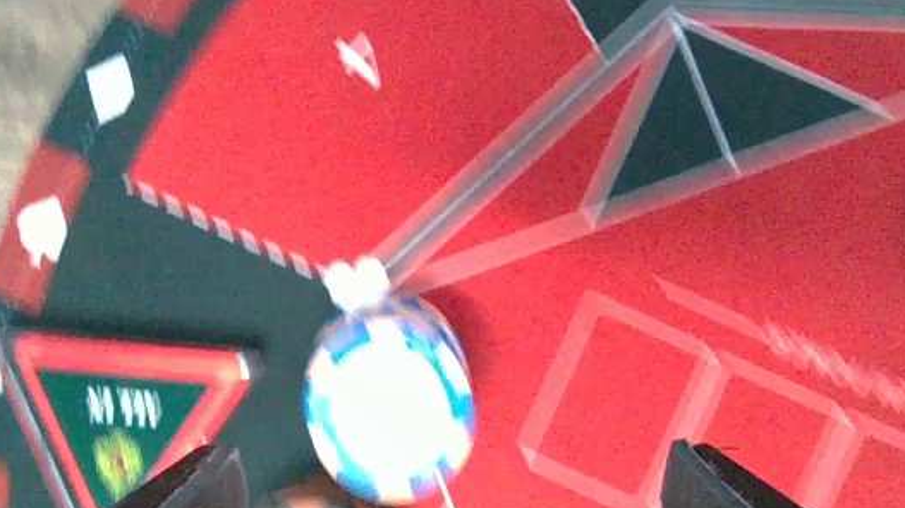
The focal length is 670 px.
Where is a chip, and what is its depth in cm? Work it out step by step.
Position in the image: (390, 417)
Opposite edges: (359, 311), (421, 498)
Size in pixels = √((421 − 359)² + (498 − 311)²) = 197 px
Physical size ≈ 4.7 cm
Distance = focal length × physical size ÷ size in pixels = 670 × 4.7 ÷ 197 = 16.0 cm
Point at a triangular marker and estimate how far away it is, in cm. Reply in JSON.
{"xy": [121, 409], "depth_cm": 17.6}
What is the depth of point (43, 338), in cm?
17.8
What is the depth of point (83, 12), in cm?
18.3
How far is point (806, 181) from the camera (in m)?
0.174
